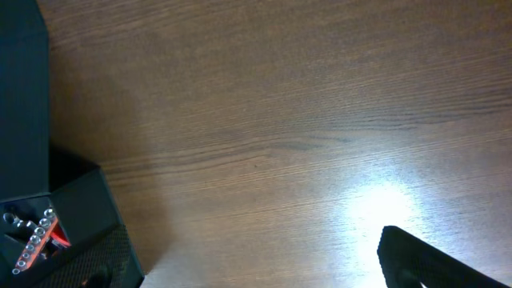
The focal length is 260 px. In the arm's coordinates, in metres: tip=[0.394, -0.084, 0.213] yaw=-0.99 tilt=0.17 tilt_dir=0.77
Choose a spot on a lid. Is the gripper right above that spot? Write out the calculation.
Lid: at (24, 35)
Going straight down, the gripper lands at: (261, 124)
Offset right in the image ≈ -0.266 m
Offset up in the image ≈ 0.101 m
Image right, in the arm's axes = (cos(yaw), sin(yaw)) = (cos(-0.99), sin(-0.99)) = (0.549, -0.836)
Image up, in the arm's axes = (-sin(yaw), cos(yaw)) = (0.836, 0.549)
Move = offset right × image right + offset up × image up = -0.266 × (0.549, -0.836) + 0.101 × (0.836, 0.549) = (-0.062, 0.278) m
Goal = tip + move = (0.394, -0.084) + (-0.062, 0.278) = (0.332, 0.194) m
Distance to move = √((-0.062)² + 0.278²) = 0.285 m
Lined up (within 0.02 m)? 0.285 ≥ 0.02, so no
